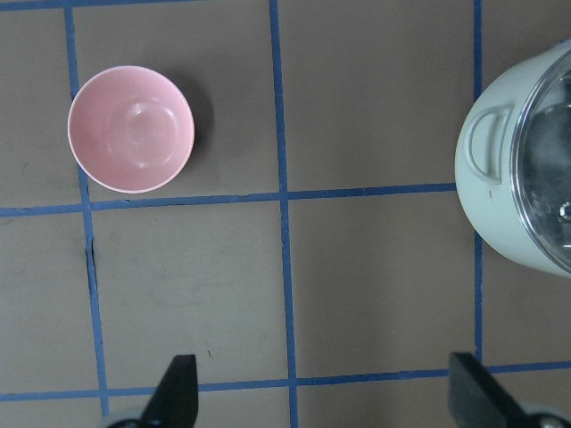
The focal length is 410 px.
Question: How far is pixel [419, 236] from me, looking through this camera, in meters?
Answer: 0.509

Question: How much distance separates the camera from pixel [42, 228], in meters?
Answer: 0.501

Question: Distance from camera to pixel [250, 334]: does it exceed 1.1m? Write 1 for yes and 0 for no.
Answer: 0

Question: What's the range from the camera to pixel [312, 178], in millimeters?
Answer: 501

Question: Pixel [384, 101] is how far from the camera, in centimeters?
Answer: 49.3

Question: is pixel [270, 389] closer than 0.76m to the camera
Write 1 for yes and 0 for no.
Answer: 1

